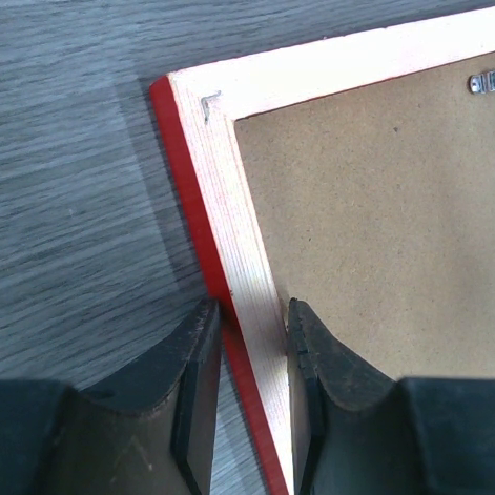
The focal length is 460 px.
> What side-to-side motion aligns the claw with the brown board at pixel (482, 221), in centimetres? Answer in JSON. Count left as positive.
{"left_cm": -10.0}
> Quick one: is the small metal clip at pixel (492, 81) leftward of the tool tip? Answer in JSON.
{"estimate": false}
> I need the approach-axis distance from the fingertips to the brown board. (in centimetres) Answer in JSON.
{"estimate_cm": 5.6}
